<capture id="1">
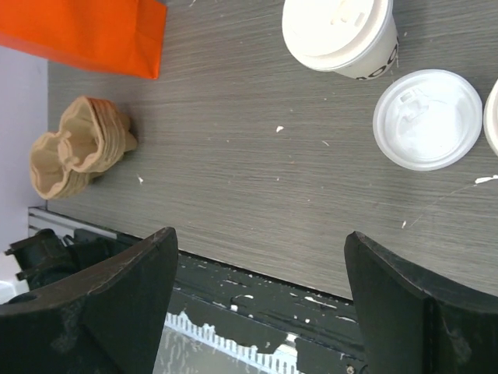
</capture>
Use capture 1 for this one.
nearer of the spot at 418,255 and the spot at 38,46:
The spot at 418,255
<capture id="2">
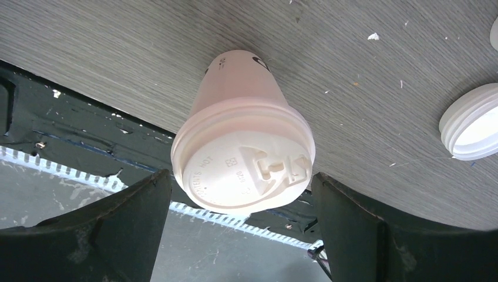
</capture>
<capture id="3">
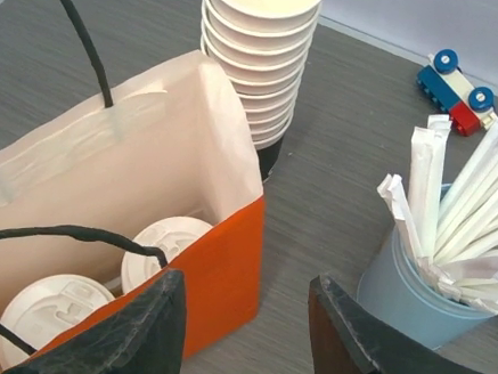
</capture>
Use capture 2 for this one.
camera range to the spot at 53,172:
31.0 cm
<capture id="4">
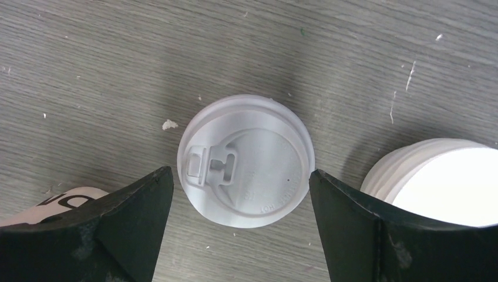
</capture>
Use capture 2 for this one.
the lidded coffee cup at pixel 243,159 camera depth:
14.4 cm
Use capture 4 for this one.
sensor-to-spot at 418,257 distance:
5.8 cm
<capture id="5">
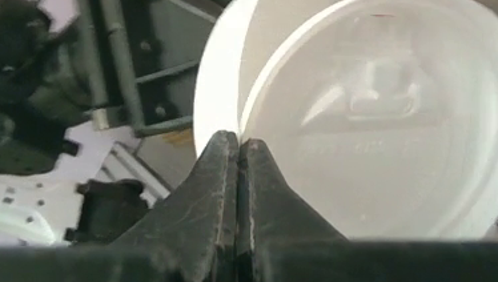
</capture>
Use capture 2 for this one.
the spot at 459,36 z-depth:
22.9 cm
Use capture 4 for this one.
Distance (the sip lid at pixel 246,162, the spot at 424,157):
9.8 cm
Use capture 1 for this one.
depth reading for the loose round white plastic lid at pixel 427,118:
29.9 cm
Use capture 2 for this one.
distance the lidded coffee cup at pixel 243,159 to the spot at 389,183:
30.6 cm
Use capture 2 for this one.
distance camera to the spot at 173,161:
14.7 cm
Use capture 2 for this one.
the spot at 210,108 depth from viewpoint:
13.6 cm
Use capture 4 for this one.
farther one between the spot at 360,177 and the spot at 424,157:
The spot at 360,177
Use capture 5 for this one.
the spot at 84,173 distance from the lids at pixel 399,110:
81.8 cm
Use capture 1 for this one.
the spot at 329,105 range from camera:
38.3 cm
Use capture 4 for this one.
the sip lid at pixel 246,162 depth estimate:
15.6 cm
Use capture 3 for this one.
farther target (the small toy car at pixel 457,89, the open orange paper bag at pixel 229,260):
The small toy car
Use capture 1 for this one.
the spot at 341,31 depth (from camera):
24.9 cm
